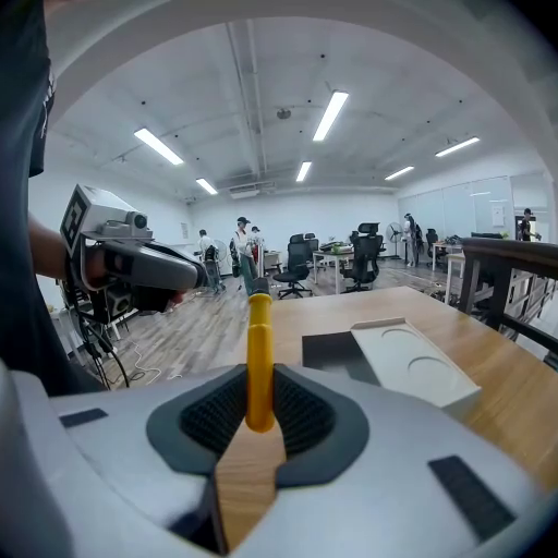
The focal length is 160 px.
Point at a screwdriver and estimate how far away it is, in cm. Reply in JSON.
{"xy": [258, 360], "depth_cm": 11.2}
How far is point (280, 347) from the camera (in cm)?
43.8
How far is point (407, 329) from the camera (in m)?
0.280
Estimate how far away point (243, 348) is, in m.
0.453
